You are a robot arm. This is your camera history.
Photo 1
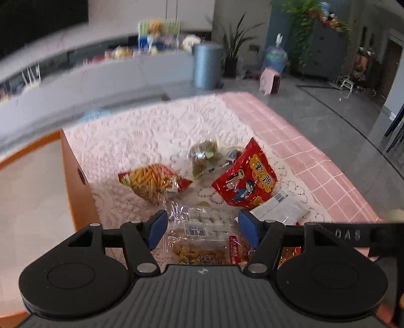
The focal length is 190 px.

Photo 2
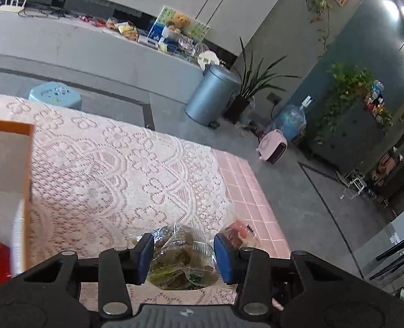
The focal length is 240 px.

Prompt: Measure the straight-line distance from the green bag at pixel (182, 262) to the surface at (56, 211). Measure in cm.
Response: Around 22 centimetres, point to point.

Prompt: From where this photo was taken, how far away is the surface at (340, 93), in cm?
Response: The camera is 220 centimetres from the surface at (340, 93).

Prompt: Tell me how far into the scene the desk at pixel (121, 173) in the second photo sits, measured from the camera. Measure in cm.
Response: Roughly 38 centimetres.

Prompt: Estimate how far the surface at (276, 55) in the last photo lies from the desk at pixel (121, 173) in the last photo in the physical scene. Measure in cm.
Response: Approximately 203 centimetres.

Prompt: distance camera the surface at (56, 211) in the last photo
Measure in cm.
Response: Approximately 26 centimetres.

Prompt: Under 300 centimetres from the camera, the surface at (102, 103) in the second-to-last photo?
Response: yep

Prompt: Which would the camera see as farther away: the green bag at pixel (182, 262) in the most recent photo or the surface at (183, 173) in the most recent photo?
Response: Probably the surface at (183, 173) in the most recent photo.

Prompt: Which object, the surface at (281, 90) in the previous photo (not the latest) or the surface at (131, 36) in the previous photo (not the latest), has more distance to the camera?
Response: Looks like the surface at (281, 90) in the previous photo (not the latest).

